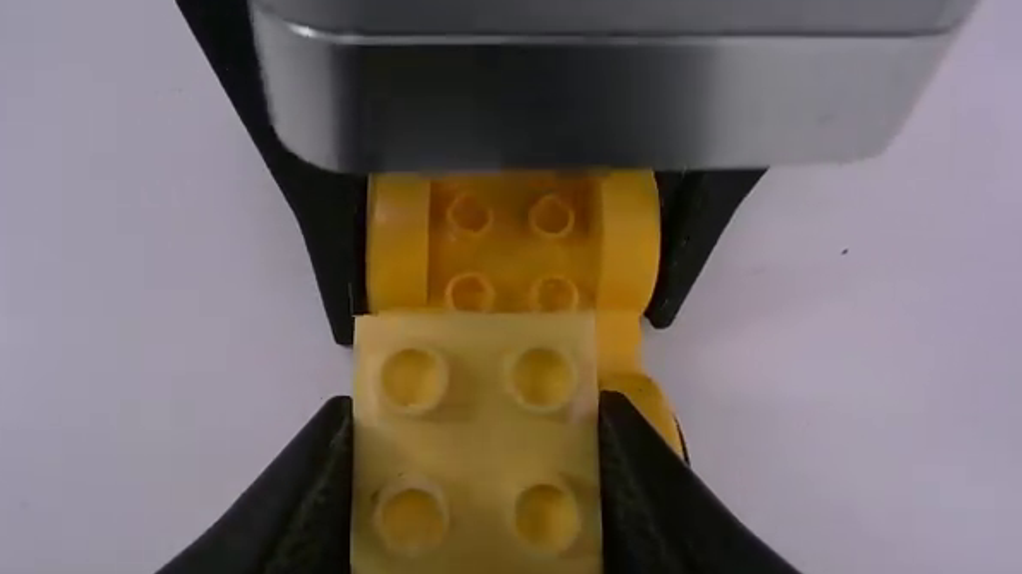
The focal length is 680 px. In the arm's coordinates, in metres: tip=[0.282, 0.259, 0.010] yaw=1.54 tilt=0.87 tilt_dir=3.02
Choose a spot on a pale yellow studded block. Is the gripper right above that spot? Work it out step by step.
Pale yellow studded block: pixel (475, 403)
Spot straight below the gripper: (480, 434)
Offset right in the picture ≈ -0.002 m
Offset up in the picture ≈ 0.003 m
Picture right, in the arm's axes = (cos(yaw), sin(yaw)) = (cos(1.54), sin(1.54)) = (0.031, 1.000)
Picture up, in the arm's axes = (-sin(yaw), cos(yaw)) = (-1.000, 0.031)
Move = offset right · picture right + offset up · picture up = -0.002 · (0.031, 1.000) + 0.003 · (-1.000, 0.031) = (-0.003, -0.002) m
New position = tip + move = (0.282, 0.259) + (-0.003, -0.002) = (0.279, 0.257) m
Length of the move = √((-0.003)² + (-0.002)²) = 0.004 m
Lined up (within 0.02 m)? 0.004 < 0.02, so yes
